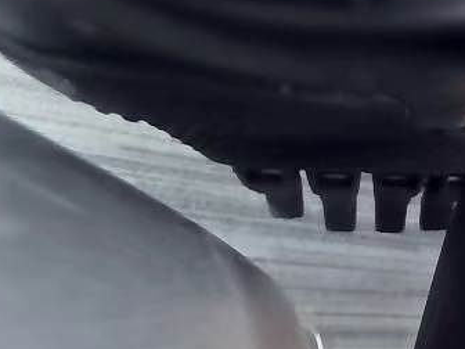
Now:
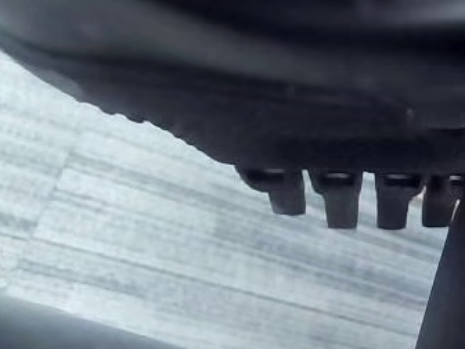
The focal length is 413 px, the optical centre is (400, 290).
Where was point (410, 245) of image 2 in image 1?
hidden
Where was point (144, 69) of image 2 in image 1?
on the gripper
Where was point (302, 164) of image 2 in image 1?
on the gripper
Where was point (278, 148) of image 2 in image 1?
on the gripper
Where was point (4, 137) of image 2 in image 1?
out of view
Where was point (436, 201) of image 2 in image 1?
on the gripper
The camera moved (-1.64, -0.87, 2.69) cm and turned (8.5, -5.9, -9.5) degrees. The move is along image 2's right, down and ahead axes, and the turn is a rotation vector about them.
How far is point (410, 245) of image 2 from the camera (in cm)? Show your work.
In image 1: hidden, so can't triangulate
Depth by eye ≈ 58.2 cm
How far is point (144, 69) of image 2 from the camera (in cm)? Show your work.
In image 1: it moves with the camera, so can't triangulate
Depth by eye ≈ 4.4 cm
